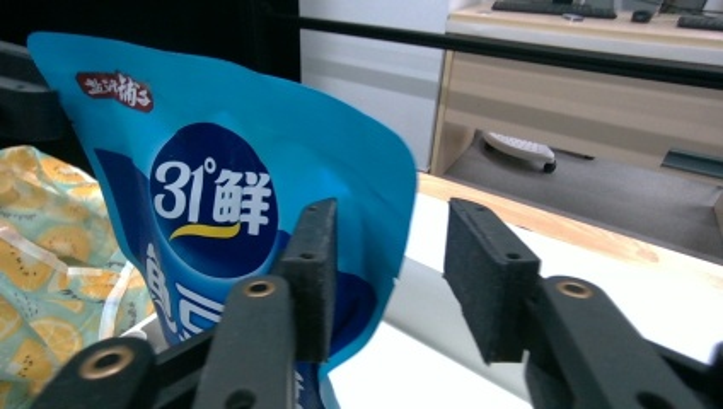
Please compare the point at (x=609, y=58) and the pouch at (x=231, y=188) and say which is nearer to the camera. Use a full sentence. Comparing the point at (x=609, y=58) and the pouch at (x=231, y=188), the smaller distance from the camera belongs to the pouch at (x=231, y=188).
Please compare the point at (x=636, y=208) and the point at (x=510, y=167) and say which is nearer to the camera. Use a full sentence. Comparing the point at (x=636, y=208) and the point at (x=510, y=167), the smaller distance from the camera belongs to the point at (x=636, y=208).
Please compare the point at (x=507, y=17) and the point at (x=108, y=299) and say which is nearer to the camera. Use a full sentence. Comparing the point at (x=507, y=17) and the point at (x=108, y=299), the smaller distance from the camera belongs to the point at (x=108, y=299).
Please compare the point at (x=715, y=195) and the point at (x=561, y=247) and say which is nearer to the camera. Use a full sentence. Comparing the point at (x=715, y=195) and the point at (x=561, y=247), the smaller distance from the camera belongs to the point at (x=561, y=247).
